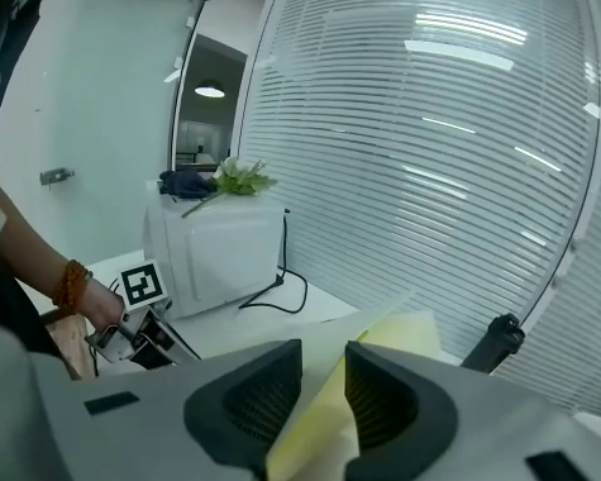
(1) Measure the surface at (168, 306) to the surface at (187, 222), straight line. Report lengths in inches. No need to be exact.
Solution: 6 inches
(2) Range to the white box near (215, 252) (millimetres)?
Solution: 401 millimetres
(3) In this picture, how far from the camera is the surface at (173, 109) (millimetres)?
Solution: 1108 millimetres
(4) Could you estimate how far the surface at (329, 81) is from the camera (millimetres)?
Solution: 480 millimetres
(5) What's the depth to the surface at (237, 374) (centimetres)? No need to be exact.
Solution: 7 centimetres
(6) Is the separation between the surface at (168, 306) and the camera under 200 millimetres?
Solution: no
